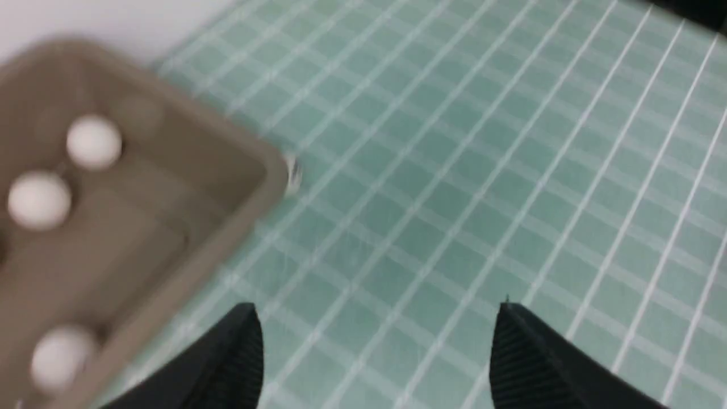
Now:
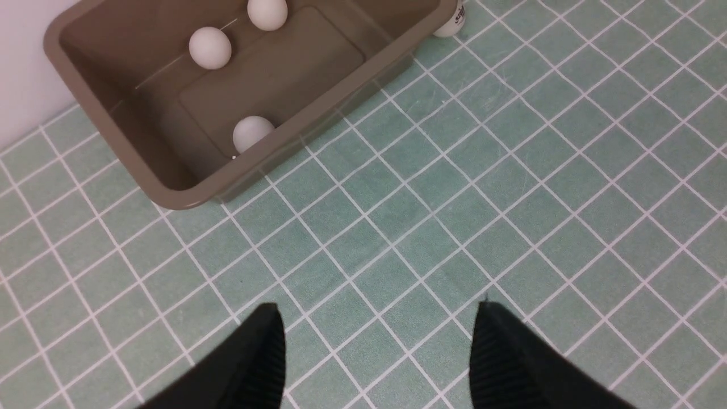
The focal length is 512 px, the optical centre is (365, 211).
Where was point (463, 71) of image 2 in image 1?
[313, 233]
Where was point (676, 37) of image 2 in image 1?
[523, 156]
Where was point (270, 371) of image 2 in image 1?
on the gripper
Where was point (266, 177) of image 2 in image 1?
out of view
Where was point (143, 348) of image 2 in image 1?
out of view
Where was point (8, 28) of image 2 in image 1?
out of view
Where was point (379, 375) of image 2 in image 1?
out of view
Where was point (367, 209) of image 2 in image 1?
out of view
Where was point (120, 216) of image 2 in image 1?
out of view
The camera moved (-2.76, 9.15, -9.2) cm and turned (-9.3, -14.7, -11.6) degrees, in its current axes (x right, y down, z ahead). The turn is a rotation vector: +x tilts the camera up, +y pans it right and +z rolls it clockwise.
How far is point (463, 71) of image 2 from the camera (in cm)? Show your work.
Same point in image 1: (313, 233)
Lens distortion: small
With the camera's turn undone = (313, 233) rotated by (9.3, 14.7, 11.6) degrees = (450, 152)
Shift in y = 152 − 71 = 81 px
Pixels from centre = 152 − 211 = -59 px
Depth = (focal length × move down − pixels from centre × move ahead) / shift = (512 × 9.15 − (-59) × (-9.2)) / 81 = (4684.8 − 542.8) / 81 = 4142 / 81 = 51.1 cm
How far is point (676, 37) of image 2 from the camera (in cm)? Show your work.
Same point in image 1: (523, 156)
Lens distortion: small
With the camera's turn undone = (523, 156) rotated by (9.3, 14.7, 11.6) degrees = (709, 110)
Shift in y = 110 − 37 = 73 px
Pixels from centre = 110 − 211 = -101 px
Depth = (focal length × move down − pixels from centre × move ahead) / shift = (512 × 9.15 − (-101) × (-9.2)) / 73 = (4684.8 − 929.2) / 73 = 3755.6 / 73 = 51.4 cm
